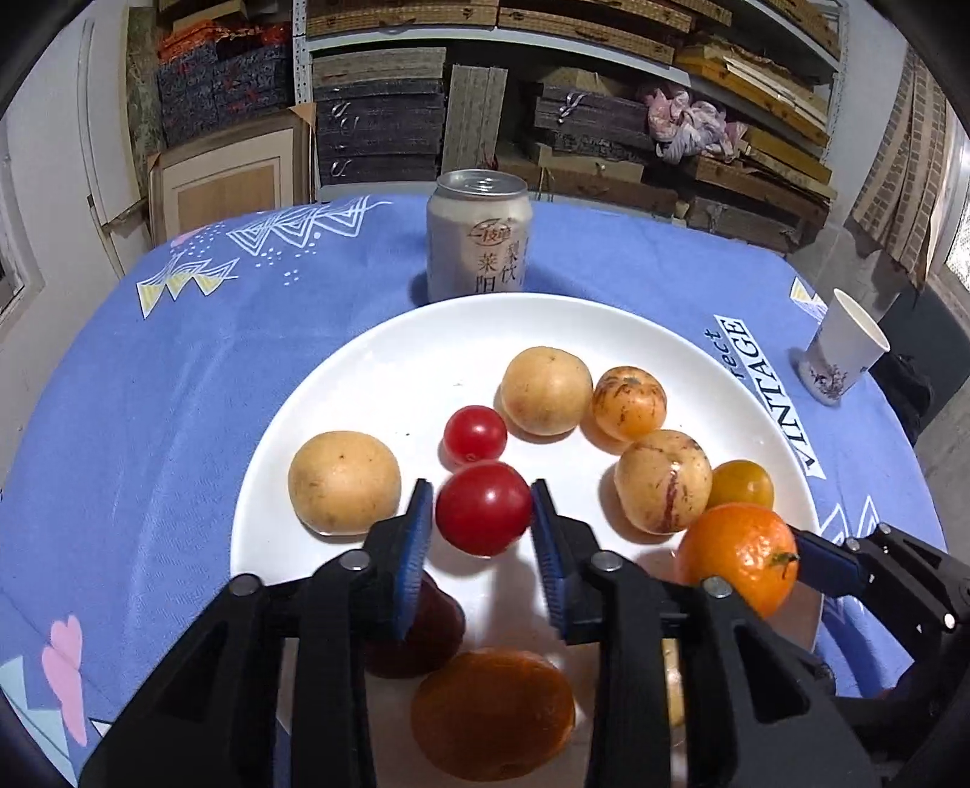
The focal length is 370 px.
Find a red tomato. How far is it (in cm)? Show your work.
Location: (483, 510)
Opposite edges: (446, 539), (521, 477)
Span in pixels = √((521 − 446)² + (539 − 477)²) = 97 px
Physical span ≈ 2.9 cm
Depth = focal length × physical span / span in pixels = 370 × 2.9 / 97 = 11.1 cm
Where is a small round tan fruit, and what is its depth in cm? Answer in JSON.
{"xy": [345, 477], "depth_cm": 12.2}
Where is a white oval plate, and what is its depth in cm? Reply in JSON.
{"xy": [395, 384], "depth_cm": 17.8}
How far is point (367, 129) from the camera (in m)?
0.86
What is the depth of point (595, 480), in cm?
16.4
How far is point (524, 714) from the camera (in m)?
0.07
